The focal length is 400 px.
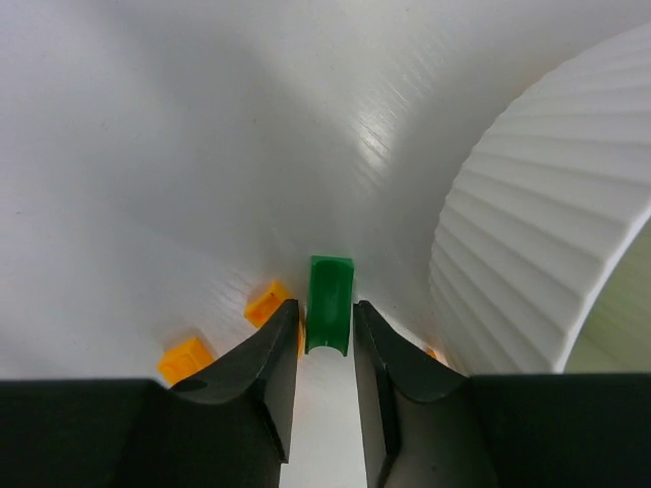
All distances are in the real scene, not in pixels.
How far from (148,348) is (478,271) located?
130 millimetres

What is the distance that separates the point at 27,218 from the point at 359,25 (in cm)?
13.2

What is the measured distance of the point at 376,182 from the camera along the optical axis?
143mm

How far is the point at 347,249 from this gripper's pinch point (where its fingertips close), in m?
0.02

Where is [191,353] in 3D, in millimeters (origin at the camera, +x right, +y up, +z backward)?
(-55, -41, -156)

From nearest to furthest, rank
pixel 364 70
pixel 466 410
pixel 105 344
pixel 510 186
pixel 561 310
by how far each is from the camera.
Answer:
pixel 466 410, pixel 561 310, pixel 510 186, pixel 364 70, pixel 105 344

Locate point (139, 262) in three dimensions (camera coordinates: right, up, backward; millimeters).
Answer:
(-71, -5, -147)

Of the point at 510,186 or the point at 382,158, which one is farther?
the point at 382,158

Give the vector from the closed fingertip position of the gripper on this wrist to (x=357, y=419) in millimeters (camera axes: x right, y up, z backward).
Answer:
(14, -53, -26)

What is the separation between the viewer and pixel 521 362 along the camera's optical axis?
0.08 meters

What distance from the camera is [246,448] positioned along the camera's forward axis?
0.06 metres

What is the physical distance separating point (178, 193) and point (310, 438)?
0.389ft

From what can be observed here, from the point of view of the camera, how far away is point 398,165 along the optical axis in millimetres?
141

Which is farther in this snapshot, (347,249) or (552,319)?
(347,249)

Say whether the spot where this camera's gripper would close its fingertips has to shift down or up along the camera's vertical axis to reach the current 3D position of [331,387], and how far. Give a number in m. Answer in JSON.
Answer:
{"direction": "down", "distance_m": 0.037}

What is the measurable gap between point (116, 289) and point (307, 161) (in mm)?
87

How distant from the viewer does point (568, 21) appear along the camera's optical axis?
0.13m

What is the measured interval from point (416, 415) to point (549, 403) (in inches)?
0.91

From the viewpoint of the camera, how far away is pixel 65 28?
4.82 inches

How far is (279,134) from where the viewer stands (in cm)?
13.6

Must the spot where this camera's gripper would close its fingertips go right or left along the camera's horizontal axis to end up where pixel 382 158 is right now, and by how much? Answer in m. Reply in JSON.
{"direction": "right", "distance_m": 0.020}

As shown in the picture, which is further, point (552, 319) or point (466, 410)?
point (552, 319)

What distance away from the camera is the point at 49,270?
0.15 m

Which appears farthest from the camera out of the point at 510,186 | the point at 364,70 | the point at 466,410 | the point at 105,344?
the point at 105,344

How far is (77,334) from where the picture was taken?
0.15 meters

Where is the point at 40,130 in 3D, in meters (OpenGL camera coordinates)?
(-0.097, 0.039, -0.131)

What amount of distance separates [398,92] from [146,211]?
9.7 cm
